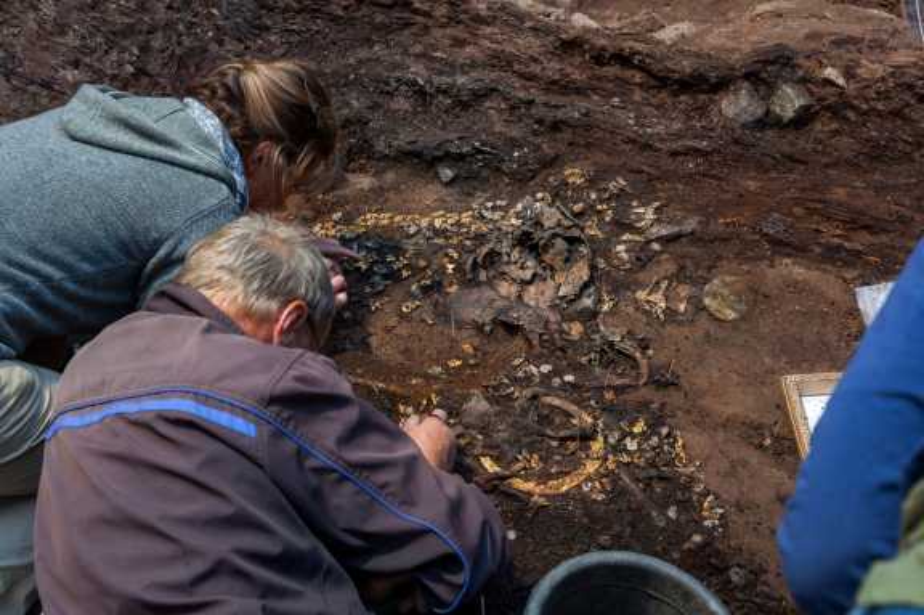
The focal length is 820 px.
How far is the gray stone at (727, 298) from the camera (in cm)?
395.9
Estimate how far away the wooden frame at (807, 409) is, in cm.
284.0
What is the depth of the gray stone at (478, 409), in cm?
337.9
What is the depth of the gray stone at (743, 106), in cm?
482.0
